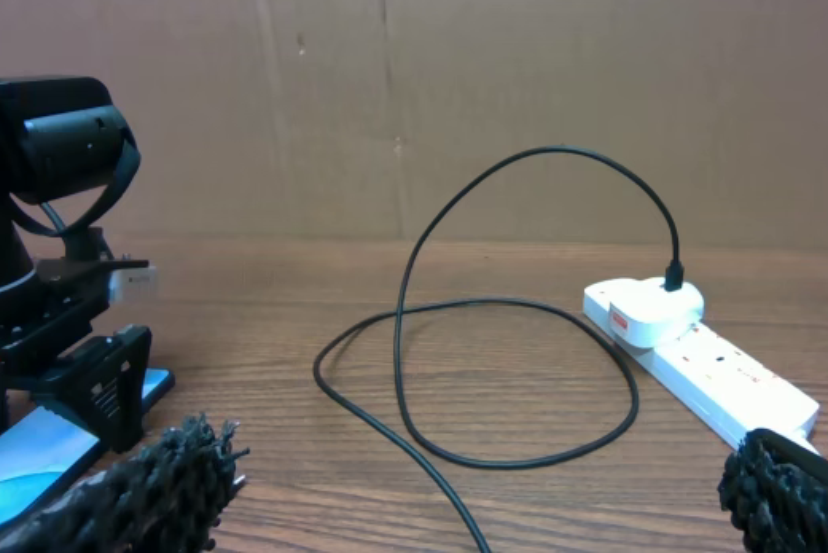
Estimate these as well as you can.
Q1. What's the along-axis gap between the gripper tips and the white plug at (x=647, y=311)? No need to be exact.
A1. 26 centimetres

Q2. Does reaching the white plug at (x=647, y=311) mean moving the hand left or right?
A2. Right

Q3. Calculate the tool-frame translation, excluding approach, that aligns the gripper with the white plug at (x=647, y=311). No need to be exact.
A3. Right: 12 centimetres, then down: 12 centimetres

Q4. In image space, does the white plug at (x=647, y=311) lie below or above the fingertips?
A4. Above

